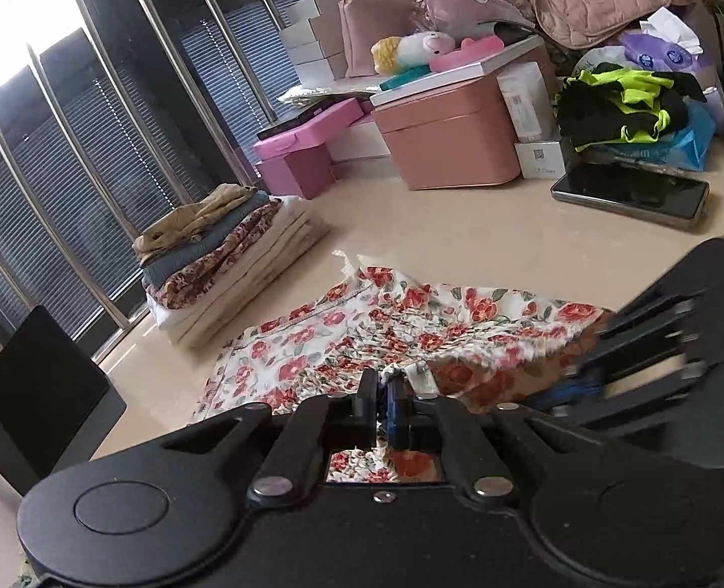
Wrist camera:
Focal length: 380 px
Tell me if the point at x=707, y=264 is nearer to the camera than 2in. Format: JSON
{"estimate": false}
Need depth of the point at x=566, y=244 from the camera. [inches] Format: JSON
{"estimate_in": 11.4}
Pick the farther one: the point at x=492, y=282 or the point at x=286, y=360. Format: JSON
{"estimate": "point at x=286, y=360"}
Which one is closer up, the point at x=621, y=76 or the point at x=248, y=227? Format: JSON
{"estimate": "point at x=621, y=76"}
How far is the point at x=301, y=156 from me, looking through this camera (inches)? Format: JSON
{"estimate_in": 25.7}
